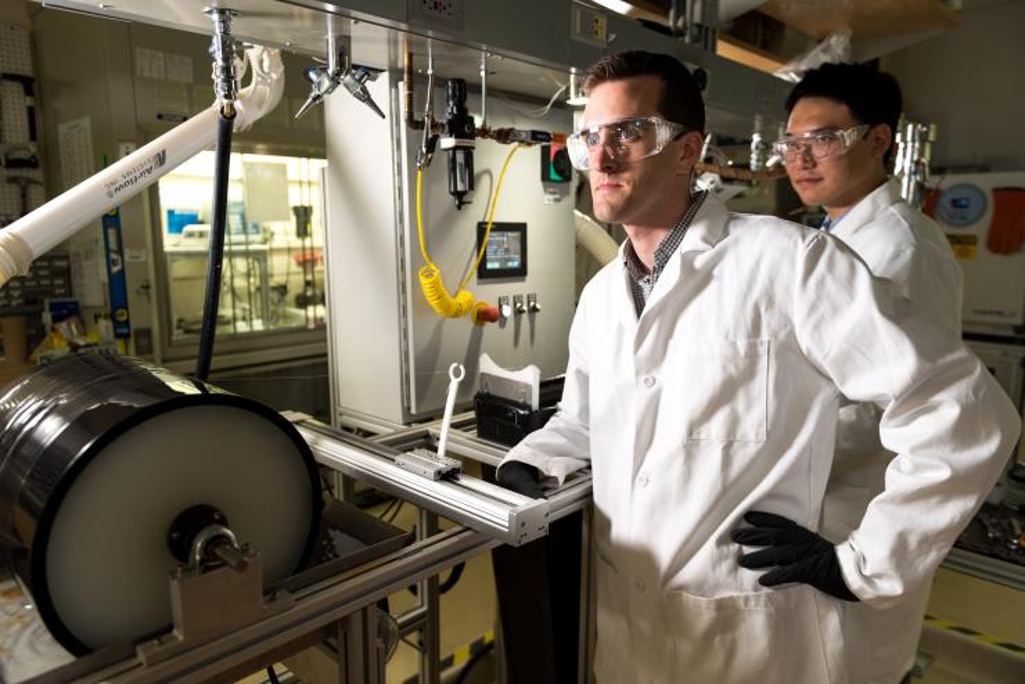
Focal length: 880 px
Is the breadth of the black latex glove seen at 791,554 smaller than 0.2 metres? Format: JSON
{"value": true}
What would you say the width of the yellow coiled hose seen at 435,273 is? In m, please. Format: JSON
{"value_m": 0.13}
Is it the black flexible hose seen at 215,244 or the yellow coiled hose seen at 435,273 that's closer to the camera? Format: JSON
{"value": "black flexible hose"}
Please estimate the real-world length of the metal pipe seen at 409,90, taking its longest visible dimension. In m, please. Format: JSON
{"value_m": 0.16}
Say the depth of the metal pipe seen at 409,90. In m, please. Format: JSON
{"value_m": 1.61}
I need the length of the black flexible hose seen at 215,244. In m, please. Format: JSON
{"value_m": 0.41}
